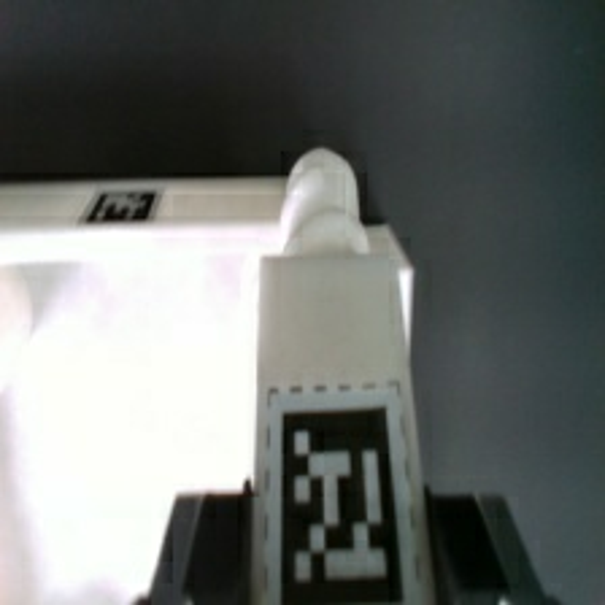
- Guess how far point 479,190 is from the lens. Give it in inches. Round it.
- Maybe 7 inches.
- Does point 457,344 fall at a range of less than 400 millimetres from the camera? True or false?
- true
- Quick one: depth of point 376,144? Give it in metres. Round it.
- Roughly 0.17 metres.
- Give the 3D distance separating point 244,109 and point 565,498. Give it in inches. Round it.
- Best guess: 8 inches.
